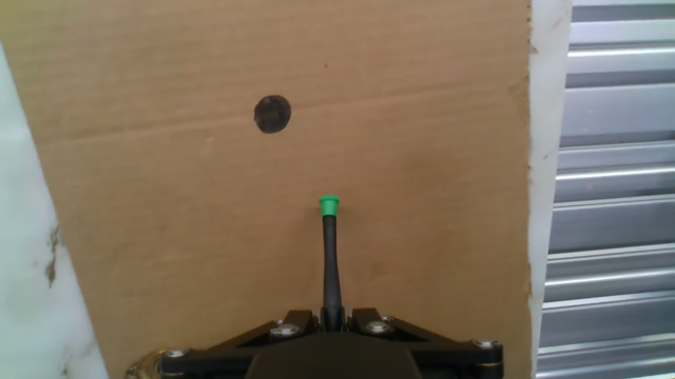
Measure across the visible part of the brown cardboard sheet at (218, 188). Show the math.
True span ≈ 29.3 cm
Edge pixels: (50, 188), (526, 188)
Span in pixels = 526 - 50 = 476 px
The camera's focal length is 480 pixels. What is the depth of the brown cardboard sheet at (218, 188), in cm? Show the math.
Distance = focal length * true span / span in pixels = 480 * 29.3 / 476 = 29.5 cm
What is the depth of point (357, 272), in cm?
31.4
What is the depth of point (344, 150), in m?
0.289
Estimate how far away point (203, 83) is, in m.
0.268
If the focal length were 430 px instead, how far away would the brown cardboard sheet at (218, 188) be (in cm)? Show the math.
Distance = focal length * true span / span in pixels = 430 * 29.3 / 476 = 26.5 cm
